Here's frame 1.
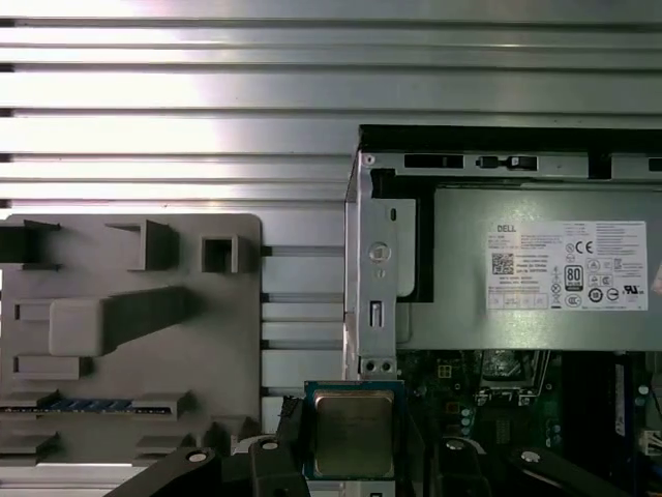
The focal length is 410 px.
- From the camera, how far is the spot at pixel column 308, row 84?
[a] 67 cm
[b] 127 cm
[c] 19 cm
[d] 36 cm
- [d]
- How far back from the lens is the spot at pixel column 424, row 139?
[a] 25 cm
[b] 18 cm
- [b]
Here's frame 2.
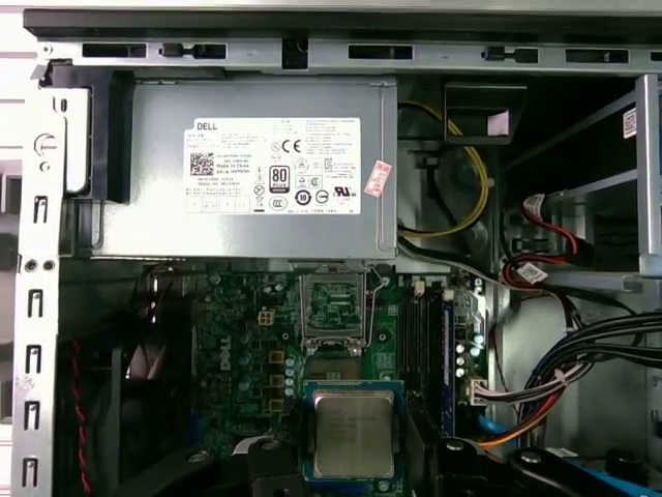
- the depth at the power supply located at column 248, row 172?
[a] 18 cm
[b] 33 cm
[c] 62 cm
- [a]
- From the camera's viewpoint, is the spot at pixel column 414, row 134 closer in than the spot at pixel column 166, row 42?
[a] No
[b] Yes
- [a]
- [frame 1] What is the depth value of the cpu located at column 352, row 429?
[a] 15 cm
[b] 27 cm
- [a]
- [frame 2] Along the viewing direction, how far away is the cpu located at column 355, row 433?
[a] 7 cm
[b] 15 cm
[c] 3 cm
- [b]
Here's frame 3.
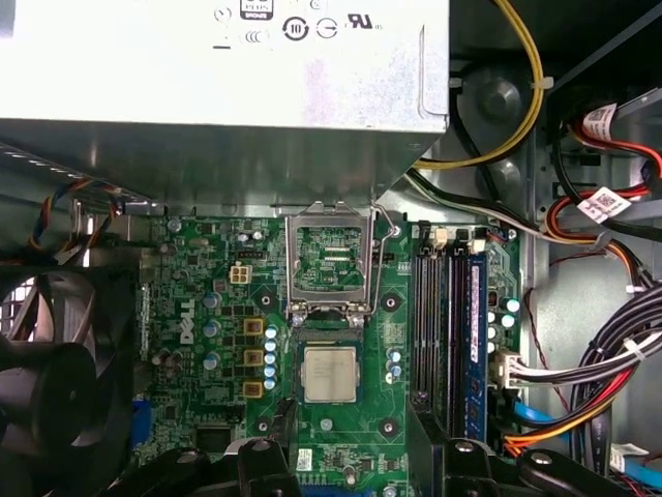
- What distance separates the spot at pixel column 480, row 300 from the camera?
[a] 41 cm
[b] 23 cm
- [b]
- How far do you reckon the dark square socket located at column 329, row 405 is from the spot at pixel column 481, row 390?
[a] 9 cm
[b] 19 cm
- [a]
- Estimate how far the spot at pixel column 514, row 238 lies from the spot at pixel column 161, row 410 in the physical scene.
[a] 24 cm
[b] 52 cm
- [a]
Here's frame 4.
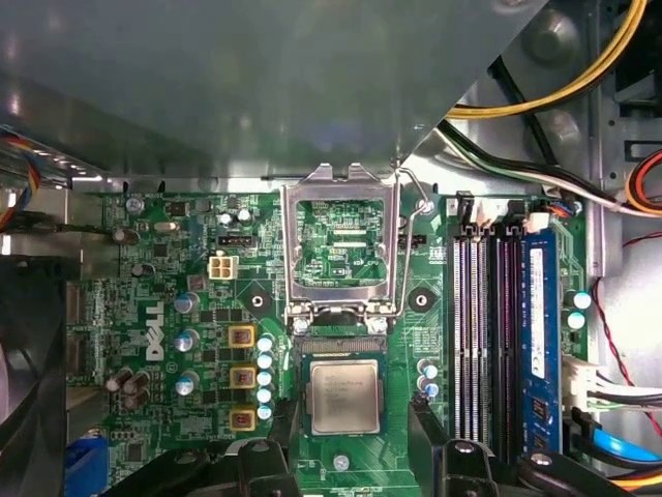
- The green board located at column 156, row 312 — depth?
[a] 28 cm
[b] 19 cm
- [b]
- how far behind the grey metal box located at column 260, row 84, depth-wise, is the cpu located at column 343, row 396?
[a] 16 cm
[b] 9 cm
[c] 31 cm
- [b]
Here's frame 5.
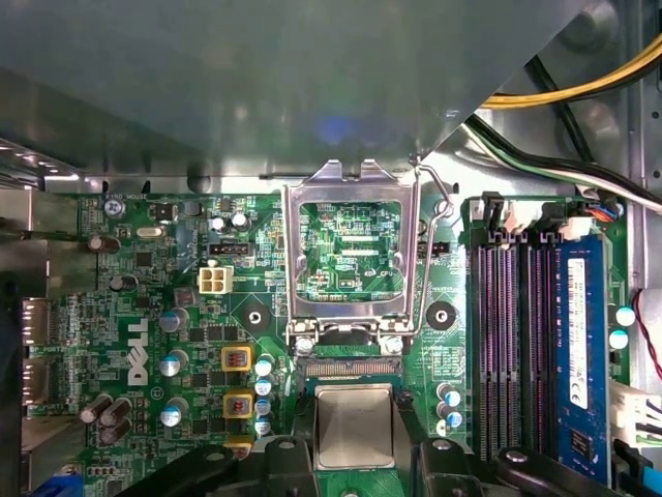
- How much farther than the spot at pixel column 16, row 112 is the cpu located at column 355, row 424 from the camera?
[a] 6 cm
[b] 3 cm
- [a]
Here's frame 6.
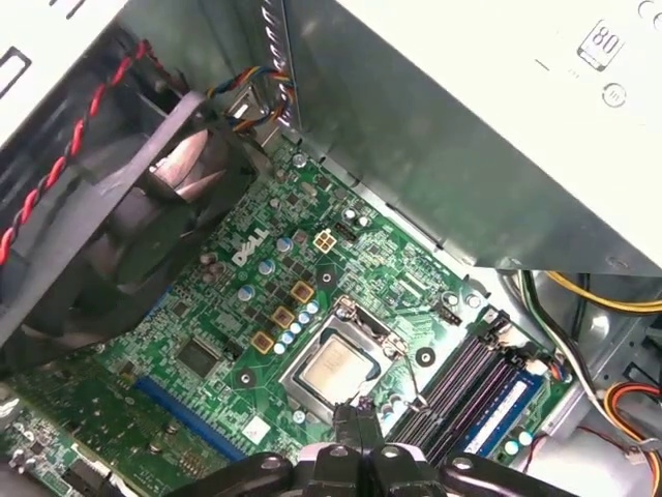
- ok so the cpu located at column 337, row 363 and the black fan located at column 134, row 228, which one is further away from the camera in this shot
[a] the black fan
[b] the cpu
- [b]
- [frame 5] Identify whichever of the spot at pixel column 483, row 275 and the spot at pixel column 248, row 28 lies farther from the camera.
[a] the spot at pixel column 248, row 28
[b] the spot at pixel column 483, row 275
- [b]
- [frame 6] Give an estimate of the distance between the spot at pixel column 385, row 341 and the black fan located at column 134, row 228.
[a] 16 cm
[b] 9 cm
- [a]
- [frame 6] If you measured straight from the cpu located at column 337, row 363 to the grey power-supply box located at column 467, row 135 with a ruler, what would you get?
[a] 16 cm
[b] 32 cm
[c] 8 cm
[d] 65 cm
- [a]
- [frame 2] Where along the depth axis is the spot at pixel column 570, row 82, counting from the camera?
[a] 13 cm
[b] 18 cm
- [b]
